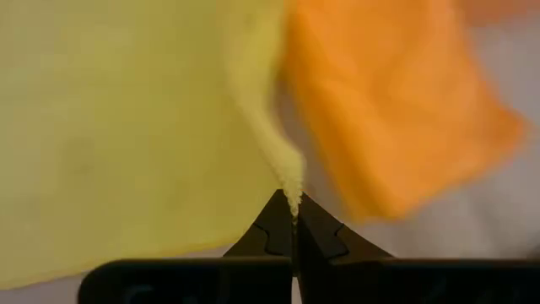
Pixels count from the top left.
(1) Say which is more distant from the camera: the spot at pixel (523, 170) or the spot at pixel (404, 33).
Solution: The spot at pixel (523, 170)
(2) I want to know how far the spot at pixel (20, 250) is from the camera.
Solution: 7.9 inches
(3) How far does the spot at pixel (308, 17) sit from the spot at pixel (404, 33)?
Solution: 3.4 inches
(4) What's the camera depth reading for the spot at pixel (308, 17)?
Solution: 8.1 inches
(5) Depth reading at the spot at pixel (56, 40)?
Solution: 8.7 inches
